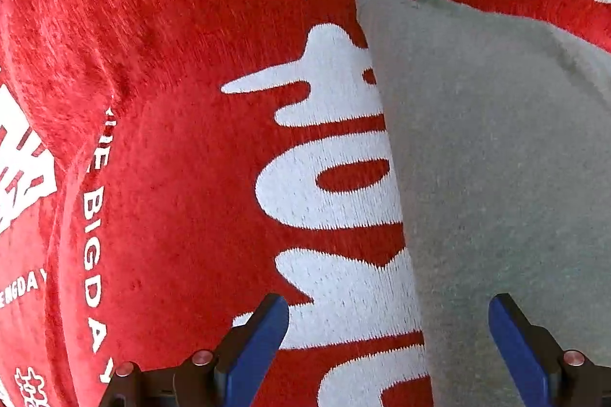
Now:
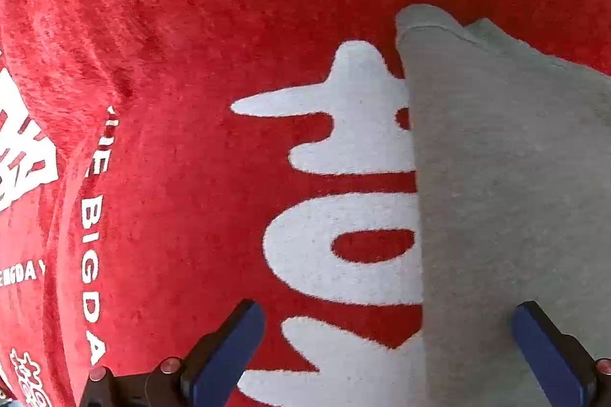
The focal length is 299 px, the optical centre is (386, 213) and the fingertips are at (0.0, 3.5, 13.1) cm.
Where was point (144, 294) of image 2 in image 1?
[144, 263]
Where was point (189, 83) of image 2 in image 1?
[182, 76]
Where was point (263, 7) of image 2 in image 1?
[244, 0]
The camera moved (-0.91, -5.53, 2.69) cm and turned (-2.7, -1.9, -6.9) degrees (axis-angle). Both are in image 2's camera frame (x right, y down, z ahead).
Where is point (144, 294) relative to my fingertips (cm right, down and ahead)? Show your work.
Match in image 1: (144, 263)
Lens distortion: too large to triangulate
Estimated depth ≈ 18.1 cm
Right of the camera ≈ -20.1 cm
Down from the camera ≈ 6.7 cm
From the fingertips = (right, down, depth) - fingertips = (-20.1, 6.7, 18.1) - (0.0, 3.5, 13.1) = (-20.1, 3.2, 5.0) cm
Is that point where the fingertips would close? no
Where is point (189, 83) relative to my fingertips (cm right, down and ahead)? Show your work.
Match in image 1: (182, 76)
Lens distortion: too large to triangulate
Estimated depth ≈ 20.9 cm
Right of the camera ≈ -17.8 cm
Down from the camera ≈ -11.8 cm
From the fingertips = (right, down, depth) - fingertips = (-17.8, -11.8, 20.9) - (0.0, 3.5, 13.1) = (-17.8, -15.3, 7.8) cm
Is that point where the fingertips would close? no
